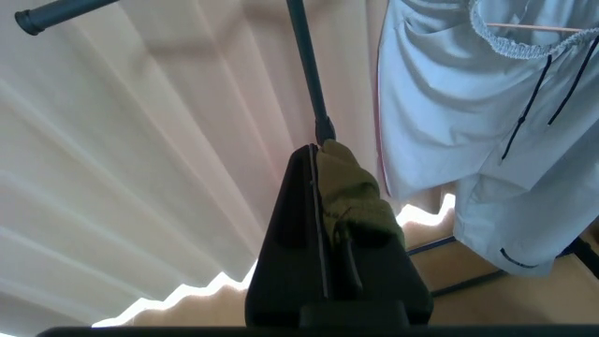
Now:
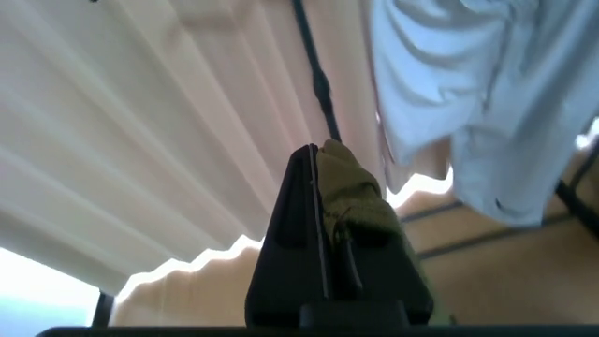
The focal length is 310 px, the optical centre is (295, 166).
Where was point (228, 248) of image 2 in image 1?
[205, 285]
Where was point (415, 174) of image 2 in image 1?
[408, 206]
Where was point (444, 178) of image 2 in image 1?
[437, 212]
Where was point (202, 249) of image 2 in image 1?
[176, 285]
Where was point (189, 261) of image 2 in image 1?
[162, 299]
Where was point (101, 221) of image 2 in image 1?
[55, 263]
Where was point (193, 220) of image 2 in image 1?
[165, 259]
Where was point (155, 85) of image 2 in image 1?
[122, 118]
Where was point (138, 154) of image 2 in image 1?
[100, 193]
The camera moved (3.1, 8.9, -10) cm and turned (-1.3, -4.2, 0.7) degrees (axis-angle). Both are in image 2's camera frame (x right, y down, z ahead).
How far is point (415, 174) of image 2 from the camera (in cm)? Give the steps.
Match in image 1: (408, 206)
Lens distortion: small
With the camera's turn undone = (408, 206) rotated by (1.3, 4.2, -0.7) degrees = (435, 198)
Disparity in y = 198 - 174 = 24 px
Pixels from centre = 198 - 166 = 32 px
Depth = (focal length * move down - pixels from centre * move ahead) / disparity = (310 * 8.9 - 32 * (-10)) / 24 = (2759 - (-320)) / 24 = 3079 / 24 = 128.3 cm
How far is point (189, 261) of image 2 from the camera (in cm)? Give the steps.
Match in image 1: (162, 299)
Lens distortion: small
With the camera's turn undone = (162, 299) rotated by (1.3, 4.2, -0.7) degrees = (191, 289)
Disparity in y = 289 - 261 = 28 px
Pixels from centre = 289 - 166 = 123 px
Depth = (focal length * move down - pixels from centre * move ahead) / disparity = (310 * 8.9 - 123 * (-10)) / 28 = (2759 - (-1230)) / 28 = 3989 / 28 = 142.5 cm
